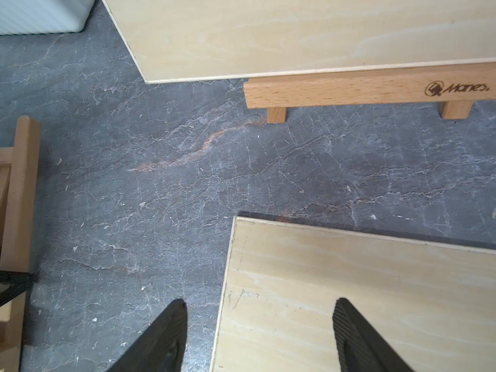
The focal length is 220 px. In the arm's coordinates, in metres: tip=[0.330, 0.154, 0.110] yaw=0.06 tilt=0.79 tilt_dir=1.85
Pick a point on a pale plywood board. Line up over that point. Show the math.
Pale plywood board: pixel (478, 313)
Spot straight below the gripper: (289, 292)
Error right in the picture ~ 0.138 m
Error up in the picture ~ -0.010 m
Picture right, in the arm's axes = (cos(yaw), sin(yaw)) = (cos(0.06), sin(0.06)) = (0.998, 0.060)
Picture up, in the arm's axes = (-sin(yaw), cos(yaw)) = (-0.060, 0.998)
Move = error right * picture right + error up * picture up = 0.138 * (0.998, 0.060) + (-0.010) * (-0.060, 0.998) = (0.138, -0.002) m
Target = tip + move = (0.330, 0.154) + (0.138, -0.002) = (0.468, 0.152) m
Distance to move = sqrt(0.138**2 + (-0.002)**2) = 0.138 m
Lined up already (within 0.02 m)? 0.138 >= 0.02, so no
